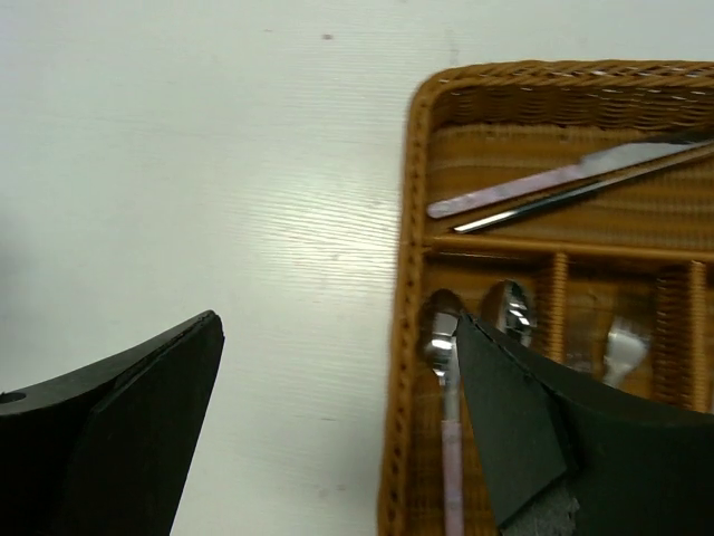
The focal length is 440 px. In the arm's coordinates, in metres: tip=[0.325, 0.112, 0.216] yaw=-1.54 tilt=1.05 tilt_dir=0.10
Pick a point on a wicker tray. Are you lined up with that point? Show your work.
Wicker tray: at (492, 123)
Spot straight below the gripper: (380, 336)
Error right in the picture ≈ 0.091 m
Error up in the picture ≈ 0.167 m
Picture right, in the arm's axes = (cos(yaw), sin(yaw)) = (cos(-1.54), sin(-1.54)) = (0.031, -1.000)
Picture up, in the arm's axes = (-sin(yaw), cos(yaw)) = (1.000, 0.031)
Move = error right × picture right + error up × picture up = 0.091 × (0.031, -1.000) + 0.167 × (1.000, 0.031) = (0.170, -0.086) m
Target = tip + move = (0.325, 0.112) + (0.170, -0.086) = (0.495, 0.026) m
Length of the move = √(0.170² + (-0.086)²) = 0.191 m
Lined up (within 0.02 m)? 0.191 ≥ 0.02, so no
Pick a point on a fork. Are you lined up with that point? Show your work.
Fork: at (628, 341)
Spot straight below the gripper: (380, 336)
Error right in the picture ≈ 0.179 m
Error up in the picture ≈ -0.004 m
Picture right, in the arm's axes = (cos(yaw), sin(yaw)) = (cos(-1.54), sin(-1.54)) = (0.031, -1.000)
Picture up, in the arm's axes = (-sin(yaw), cos(yaw)) = (1.000, 0.031)
Move = error right × picture right + error up × picture up = 0.179 × (0.031, -1.000) + (-0.004) × (1.000, 0.031) = (0.002, -0.179) m
Target = tip + move = (0.325, 0.112) + (0.002, -0.179) = (0.327, -0.067) m
Length of the move = √(0.002² + (-0.179)²) = 0.179 m
Lined up (within 0.02 m)? 0.179 ≥ 0.02, so no
